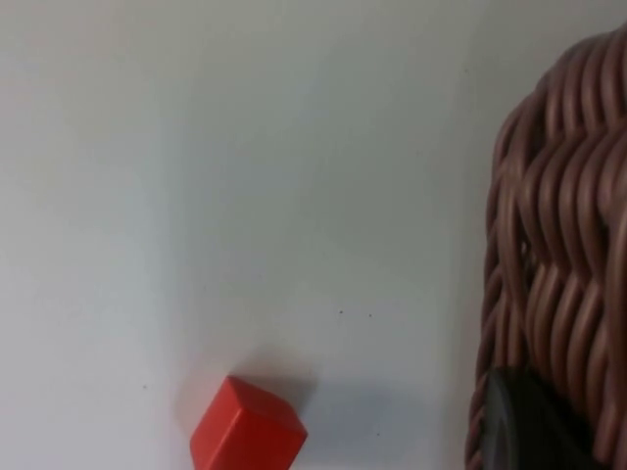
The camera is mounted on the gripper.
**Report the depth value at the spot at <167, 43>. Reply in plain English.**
19.9 cm.

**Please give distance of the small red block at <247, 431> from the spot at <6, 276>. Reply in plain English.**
That's roughly 9.3 cm.

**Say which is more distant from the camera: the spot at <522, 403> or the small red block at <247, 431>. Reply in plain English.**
The small red block at <247, 431> is further.

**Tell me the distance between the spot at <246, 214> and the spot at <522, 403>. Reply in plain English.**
Straight line: 12.5 cm.

